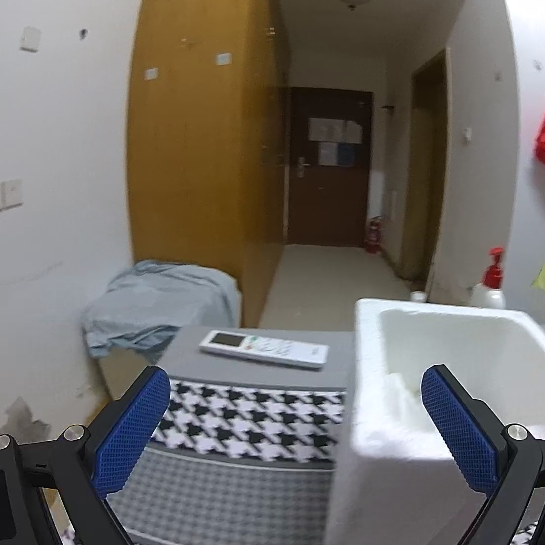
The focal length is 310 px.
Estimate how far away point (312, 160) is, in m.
3.580
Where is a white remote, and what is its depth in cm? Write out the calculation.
Position in the image: (230, 344)
Edges: (203, 340), (326, 358)
Apparent size = √((326 − 203)² + (358 − 340)²) = 124 px
Real size ≈ 19.2 cm
Depth = focal length × real size ÷ apparent size = 310 × 19.2 ÷ 124 = 48.0 cm
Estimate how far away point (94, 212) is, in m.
1.057
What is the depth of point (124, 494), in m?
0.206
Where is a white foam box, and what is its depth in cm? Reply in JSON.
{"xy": [400, 495], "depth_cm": 12.0}
